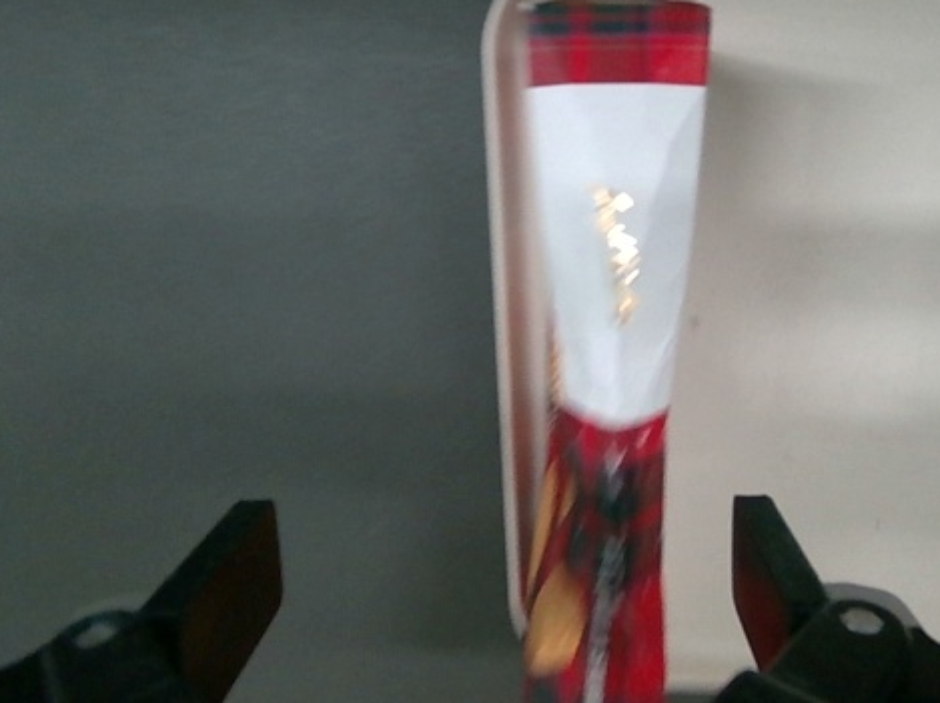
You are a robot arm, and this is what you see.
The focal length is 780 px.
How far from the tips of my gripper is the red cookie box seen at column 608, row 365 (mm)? About 37 millimeters
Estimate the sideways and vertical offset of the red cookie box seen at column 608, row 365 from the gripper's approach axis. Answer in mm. 23 millimeters right, 28 millimeters up
